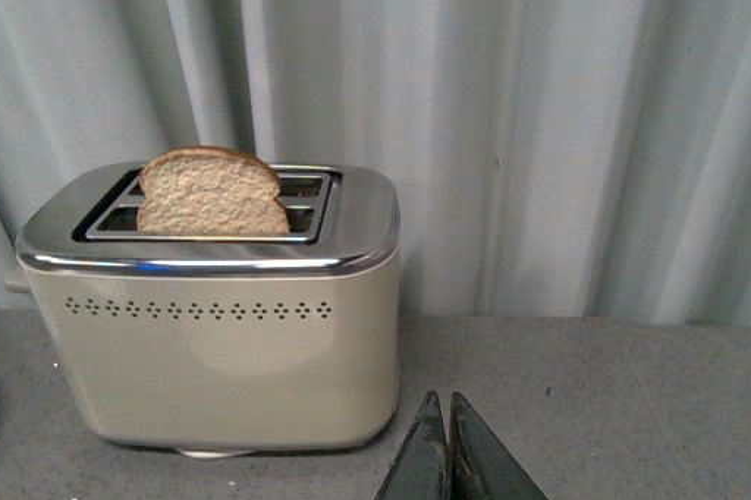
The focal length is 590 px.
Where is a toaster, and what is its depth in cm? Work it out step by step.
Location: (219, 336)
Opposite edges: (38, 308), (396, 311)
Apparent size = √((396 - 38)² + (311 - 308)²) = 358 px
Actual size ≈ 23.4 cm
Depth = focal length × actual size / apparent size = 590 × 23.4 / 358 = 38.6 cm
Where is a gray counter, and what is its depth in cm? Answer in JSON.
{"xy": [672, 431], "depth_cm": 47.1}
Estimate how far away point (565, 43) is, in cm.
48.1
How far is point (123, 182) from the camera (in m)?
0.44
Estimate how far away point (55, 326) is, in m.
0.38
